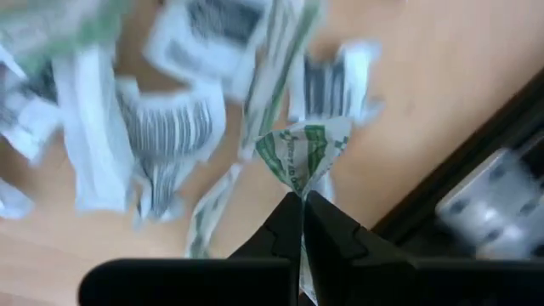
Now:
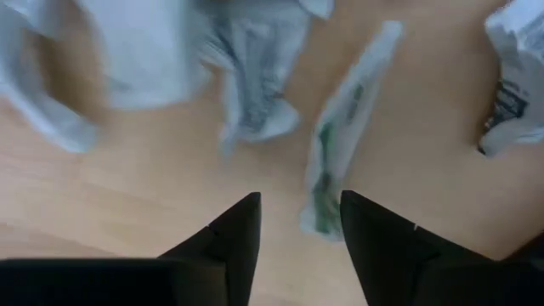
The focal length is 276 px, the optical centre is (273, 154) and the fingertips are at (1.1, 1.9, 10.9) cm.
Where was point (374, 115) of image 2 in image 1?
[229, 205]
